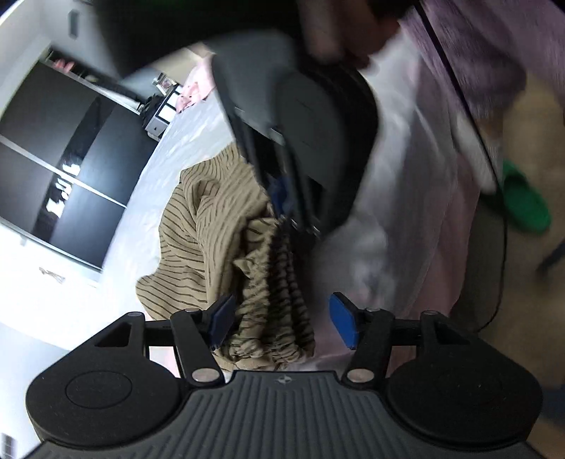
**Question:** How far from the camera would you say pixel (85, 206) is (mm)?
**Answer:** 1989 mm

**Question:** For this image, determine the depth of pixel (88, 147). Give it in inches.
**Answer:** 75.1 in

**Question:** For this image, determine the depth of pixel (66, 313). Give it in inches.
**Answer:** 73.4 in

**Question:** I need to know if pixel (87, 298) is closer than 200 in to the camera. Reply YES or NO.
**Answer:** YES

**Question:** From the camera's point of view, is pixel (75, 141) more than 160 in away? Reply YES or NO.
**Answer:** NO

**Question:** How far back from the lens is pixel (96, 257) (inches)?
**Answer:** 83.2 in

